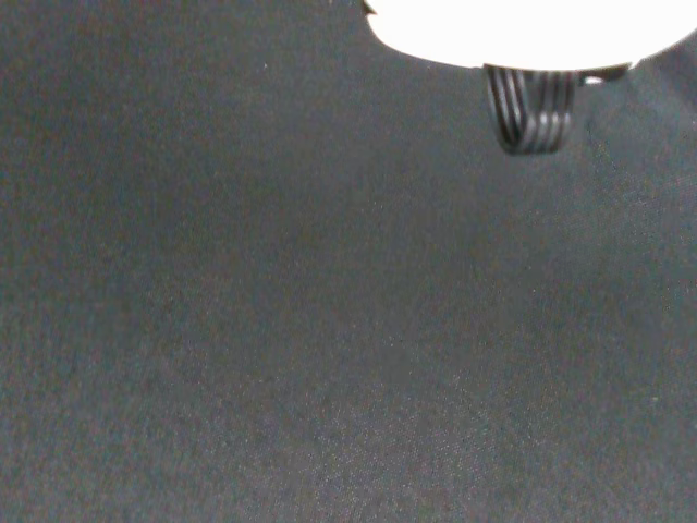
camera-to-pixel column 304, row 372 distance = 19.5 centimeters
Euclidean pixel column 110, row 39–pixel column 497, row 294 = 13.7 centimeters
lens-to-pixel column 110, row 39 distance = 19.7 centimeters
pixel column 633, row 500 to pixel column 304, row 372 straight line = 10.5 centimeters
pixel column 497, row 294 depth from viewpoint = 20.0 centimeters
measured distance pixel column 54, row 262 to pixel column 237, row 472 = 8.0 centimeters
